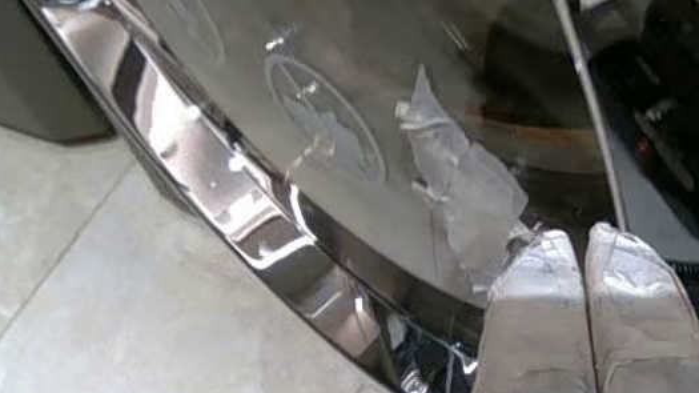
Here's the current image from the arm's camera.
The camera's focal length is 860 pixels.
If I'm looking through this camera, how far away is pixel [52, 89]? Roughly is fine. ~94 centimeters
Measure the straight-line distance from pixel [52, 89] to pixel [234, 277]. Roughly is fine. ~25 centimeters
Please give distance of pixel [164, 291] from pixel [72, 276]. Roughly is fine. ~10 centimeters
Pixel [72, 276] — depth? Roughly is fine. ~96 centimeters
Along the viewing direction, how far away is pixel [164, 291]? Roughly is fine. ~94 centimeters
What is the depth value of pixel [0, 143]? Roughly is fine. ~105 centimeters
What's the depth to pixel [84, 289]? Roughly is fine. ~95 centimeters
